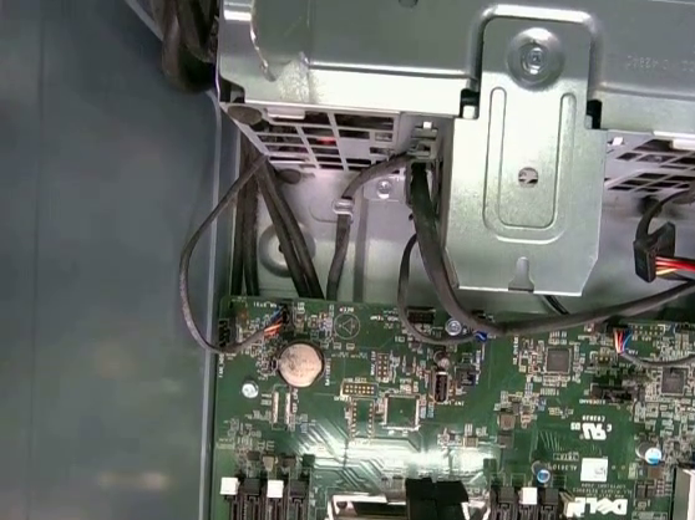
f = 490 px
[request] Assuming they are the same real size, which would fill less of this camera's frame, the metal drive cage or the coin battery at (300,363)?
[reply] the coin battery
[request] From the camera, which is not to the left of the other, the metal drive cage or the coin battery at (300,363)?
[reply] the metal drive cage
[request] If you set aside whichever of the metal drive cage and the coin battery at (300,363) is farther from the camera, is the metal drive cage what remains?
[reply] yes
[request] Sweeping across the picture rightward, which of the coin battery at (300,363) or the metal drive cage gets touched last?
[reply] the metal drive cage
